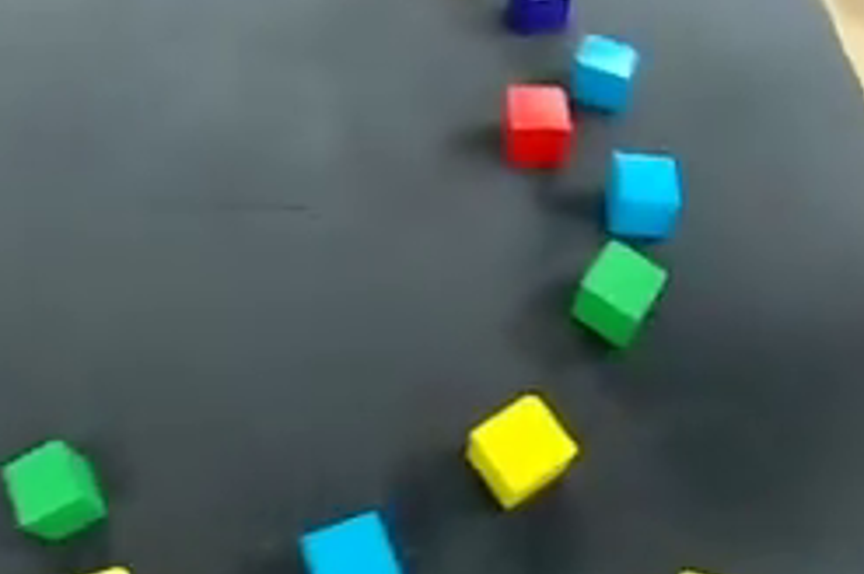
In the image, which direction should the green cube near (620, 285) be nudged to increase its distance from the blue cube near (355, 572), right or left?
Right
After a pan to centre the green cube near (620, 285) that goes twice as far as needed, on which side of centre does the green cube near (620, 285) end up, left or right?
Left
A curtain drawn sideways across the camera's view hides the yellow cube near (519, 449) sooner than the blue cube near (355, 572). Was it drawn from the right or left?
Right
